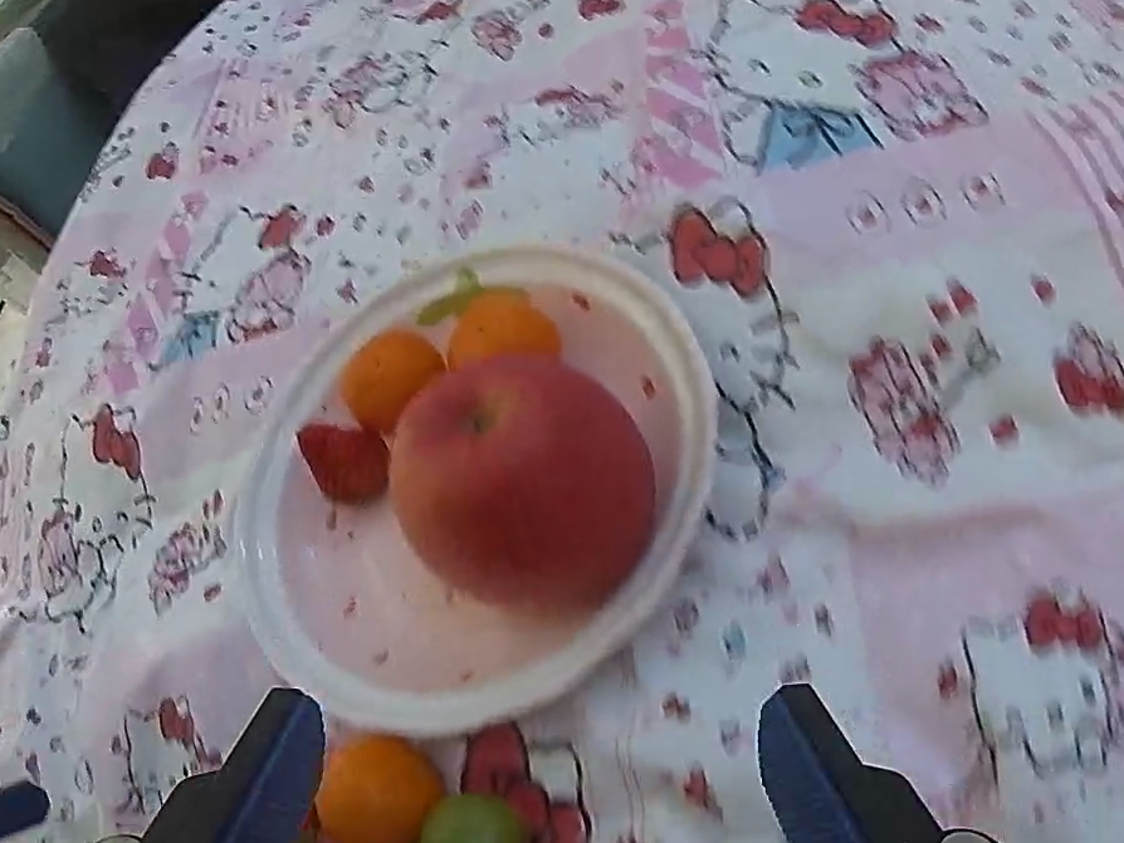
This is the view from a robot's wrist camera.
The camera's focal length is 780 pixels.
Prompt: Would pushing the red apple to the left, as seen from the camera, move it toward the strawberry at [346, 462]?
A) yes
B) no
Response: A) yes

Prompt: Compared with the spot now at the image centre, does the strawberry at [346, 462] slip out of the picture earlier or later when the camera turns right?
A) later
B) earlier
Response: B) earlier

